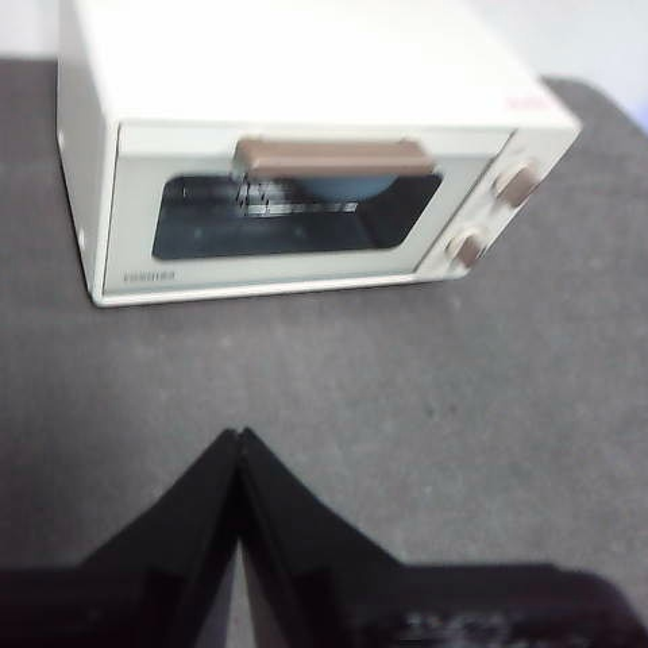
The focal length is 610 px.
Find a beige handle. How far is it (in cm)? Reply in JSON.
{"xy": [263, 158], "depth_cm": 36.5}
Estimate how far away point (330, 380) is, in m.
0.518
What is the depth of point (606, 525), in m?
0.499
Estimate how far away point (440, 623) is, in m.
0.051
